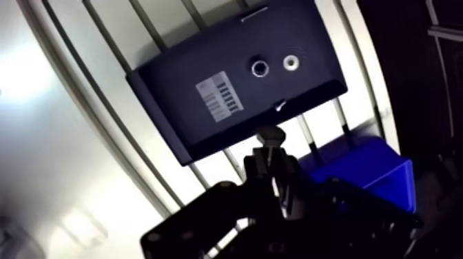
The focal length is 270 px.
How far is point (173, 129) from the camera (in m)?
0.288
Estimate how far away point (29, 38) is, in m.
0.256
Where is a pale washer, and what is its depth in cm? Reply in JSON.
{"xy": [291, 63], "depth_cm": 27.8}
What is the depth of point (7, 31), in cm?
24.9
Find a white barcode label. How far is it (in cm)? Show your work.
Position in the image: (219, 96)
Endpoints: (209, 78), (229, 116)
Apparent size = sqrt((229 - 209)**2 + (116 - 78)**2) = 43 px
Real size ~ 4.9 cm
Distance = focal length * real size / apparent size = 270 * 4.9 / 43 = 30.8 cm
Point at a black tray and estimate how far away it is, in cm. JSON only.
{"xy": [173, 83], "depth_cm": 28.9}
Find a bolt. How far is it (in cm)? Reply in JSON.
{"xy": [270, 133], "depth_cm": 17.0}
